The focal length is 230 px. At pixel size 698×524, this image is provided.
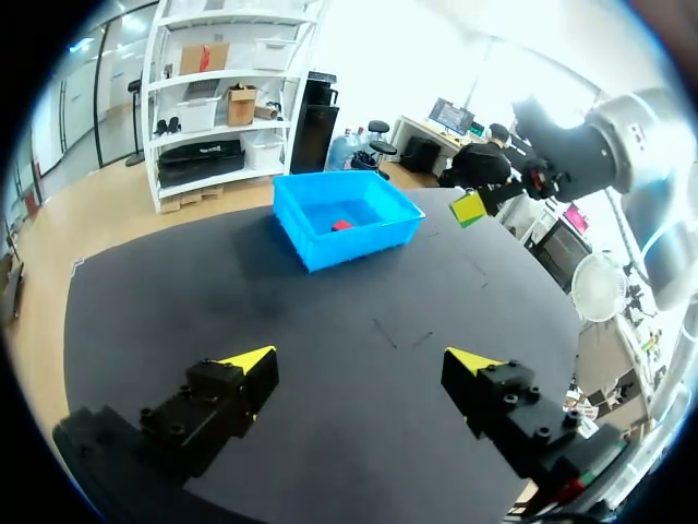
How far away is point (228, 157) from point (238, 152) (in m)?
0.098

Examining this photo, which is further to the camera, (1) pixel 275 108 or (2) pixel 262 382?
(1) pixel 275 108

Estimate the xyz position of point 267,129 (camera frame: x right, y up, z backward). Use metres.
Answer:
(-0.772, 1.160, -1.574)

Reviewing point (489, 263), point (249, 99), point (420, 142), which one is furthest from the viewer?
point (420, 142)

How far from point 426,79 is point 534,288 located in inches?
112.09

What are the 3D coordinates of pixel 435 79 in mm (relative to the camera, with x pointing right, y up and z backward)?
(970, 2389, -2071)

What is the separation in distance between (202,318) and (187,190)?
1.579 m

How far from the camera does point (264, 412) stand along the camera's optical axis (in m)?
0.188

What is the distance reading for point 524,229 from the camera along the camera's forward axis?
7.691 ft

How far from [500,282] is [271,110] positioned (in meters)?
1.699

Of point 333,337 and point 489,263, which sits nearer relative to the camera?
point 333,337

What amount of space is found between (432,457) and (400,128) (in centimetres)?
300.2

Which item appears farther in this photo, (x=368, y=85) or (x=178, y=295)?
(x=368, y=85)

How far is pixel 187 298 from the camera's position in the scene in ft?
0.785

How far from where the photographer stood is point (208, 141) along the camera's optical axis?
1356 millimetres

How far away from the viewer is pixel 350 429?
19.9cm

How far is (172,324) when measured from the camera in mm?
209

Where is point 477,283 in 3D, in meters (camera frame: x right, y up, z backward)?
(0.241, -0.033, -0.426)

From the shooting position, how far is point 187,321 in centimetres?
22.0

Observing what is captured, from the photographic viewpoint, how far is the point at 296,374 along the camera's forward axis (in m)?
0.227

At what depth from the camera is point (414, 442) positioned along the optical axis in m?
0.200

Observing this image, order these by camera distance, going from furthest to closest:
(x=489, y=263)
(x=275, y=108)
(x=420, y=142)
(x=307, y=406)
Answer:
(x=420, y=142) > (x=275, y=108) > (x=489, y=263) > (x=307, y=406)

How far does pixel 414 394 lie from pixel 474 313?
0.643 ft
